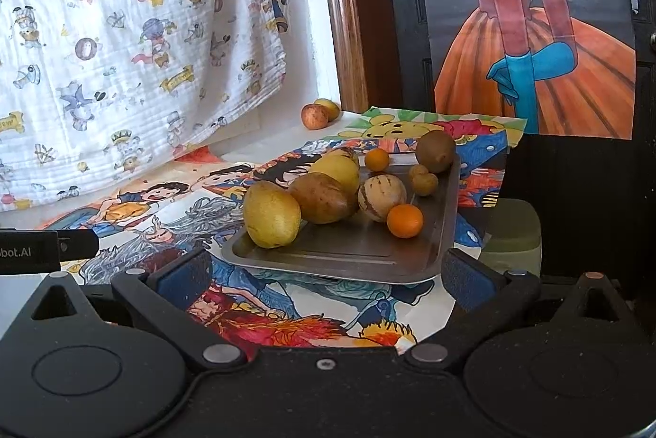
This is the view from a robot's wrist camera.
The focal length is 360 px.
Which way would a fan aimed from the kiwi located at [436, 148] at the yellow fruit located at [270, 210] push the air, left or right as seen by the camera? Format: JSON

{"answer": "left"}

If a spotlight sweeping sideways lit the yellow fruit located at [270, 210] first and then the kiwi, which way was it moving, right or left? Format: JSON

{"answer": "right"}

